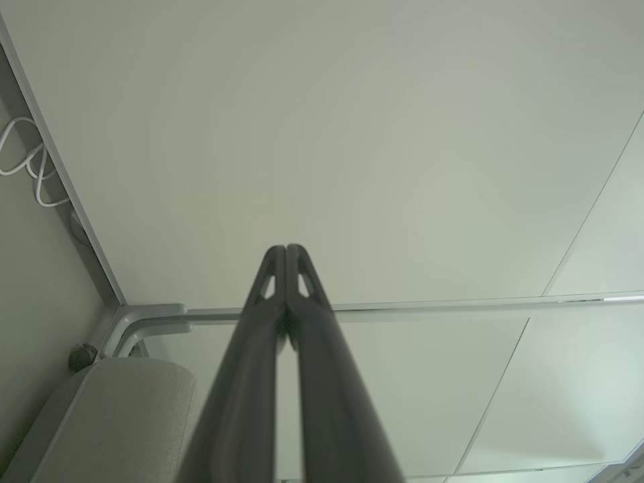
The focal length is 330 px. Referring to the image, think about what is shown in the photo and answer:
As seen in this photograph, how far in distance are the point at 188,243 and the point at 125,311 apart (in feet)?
1.036

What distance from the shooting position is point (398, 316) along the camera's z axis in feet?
3.067

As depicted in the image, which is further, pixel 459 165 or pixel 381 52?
pixel 459 165

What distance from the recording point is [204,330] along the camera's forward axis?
0.908m

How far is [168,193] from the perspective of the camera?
26.30 inches

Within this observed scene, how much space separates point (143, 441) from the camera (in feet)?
1.819

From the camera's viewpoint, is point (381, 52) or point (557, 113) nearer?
point (381, 52)

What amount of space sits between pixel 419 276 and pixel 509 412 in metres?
0.778

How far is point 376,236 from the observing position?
2.553 ft

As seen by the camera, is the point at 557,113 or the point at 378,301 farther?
the point at 378,301

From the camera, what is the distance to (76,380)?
0.703 meters

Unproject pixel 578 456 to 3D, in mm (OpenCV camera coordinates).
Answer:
(1141, 958, 1502)

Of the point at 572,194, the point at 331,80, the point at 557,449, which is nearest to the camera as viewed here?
the point at 331,80

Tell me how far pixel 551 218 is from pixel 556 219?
0.013 m

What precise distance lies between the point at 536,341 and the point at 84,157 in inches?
49.91

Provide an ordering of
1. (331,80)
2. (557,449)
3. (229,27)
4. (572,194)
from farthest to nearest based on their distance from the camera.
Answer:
(557,449) → (572,194) → (331,80) → (229,27)

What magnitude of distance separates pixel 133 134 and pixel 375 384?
99.4cm

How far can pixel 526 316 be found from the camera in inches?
37.58

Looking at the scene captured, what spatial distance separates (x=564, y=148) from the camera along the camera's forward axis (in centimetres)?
68.9

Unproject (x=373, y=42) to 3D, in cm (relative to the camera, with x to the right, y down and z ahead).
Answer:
(8.9, -33.8, 54.7)

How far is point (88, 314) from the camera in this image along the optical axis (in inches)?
30.03

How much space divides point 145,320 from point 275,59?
759 millimetres

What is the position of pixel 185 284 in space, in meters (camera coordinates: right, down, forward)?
(-0.348, 0.109, 0.812)
